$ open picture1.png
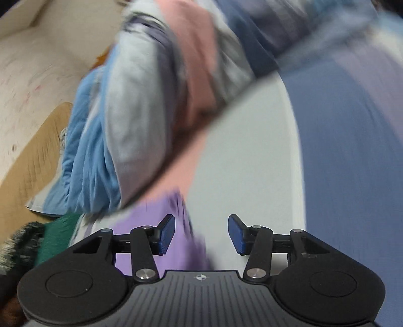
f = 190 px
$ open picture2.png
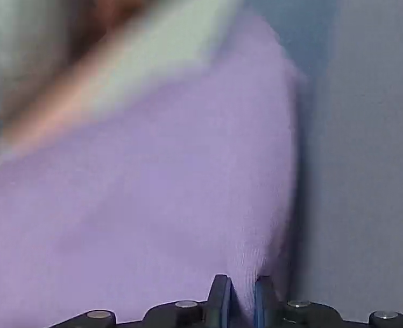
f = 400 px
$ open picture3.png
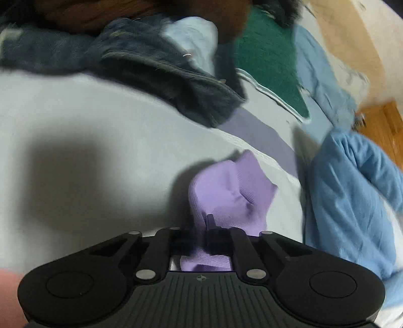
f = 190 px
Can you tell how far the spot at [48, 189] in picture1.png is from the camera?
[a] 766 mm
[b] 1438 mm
a
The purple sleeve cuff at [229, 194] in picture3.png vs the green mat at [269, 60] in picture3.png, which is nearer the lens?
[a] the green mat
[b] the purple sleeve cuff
b
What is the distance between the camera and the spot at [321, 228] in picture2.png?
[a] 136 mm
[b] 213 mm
b
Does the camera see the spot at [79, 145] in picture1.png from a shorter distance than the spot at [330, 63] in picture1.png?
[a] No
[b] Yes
a
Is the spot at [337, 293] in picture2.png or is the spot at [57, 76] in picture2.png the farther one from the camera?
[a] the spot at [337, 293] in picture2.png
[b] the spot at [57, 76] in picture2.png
b
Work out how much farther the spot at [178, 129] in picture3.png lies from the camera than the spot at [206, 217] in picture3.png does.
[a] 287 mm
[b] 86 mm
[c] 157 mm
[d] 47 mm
d
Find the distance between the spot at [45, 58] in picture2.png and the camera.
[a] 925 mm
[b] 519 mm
b
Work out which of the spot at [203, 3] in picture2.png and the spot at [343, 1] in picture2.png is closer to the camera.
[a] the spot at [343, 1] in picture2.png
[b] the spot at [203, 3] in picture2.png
a
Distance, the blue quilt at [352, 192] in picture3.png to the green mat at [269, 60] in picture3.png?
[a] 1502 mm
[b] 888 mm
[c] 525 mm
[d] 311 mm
d
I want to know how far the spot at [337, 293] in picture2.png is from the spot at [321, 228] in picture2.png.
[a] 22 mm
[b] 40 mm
b
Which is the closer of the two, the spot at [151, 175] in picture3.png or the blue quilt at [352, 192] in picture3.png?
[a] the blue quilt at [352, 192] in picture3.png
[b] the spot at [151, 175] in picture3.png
b
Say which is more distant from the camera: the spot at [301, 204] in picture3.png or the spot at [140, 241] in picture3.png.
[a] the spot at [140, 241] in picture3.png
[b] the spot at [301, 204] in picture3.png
b
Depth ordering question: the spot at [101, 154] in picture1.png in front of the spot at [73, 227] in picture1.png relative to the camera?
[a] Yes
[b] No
a
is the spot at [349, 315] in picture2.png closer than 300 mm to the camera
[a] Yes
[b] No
a
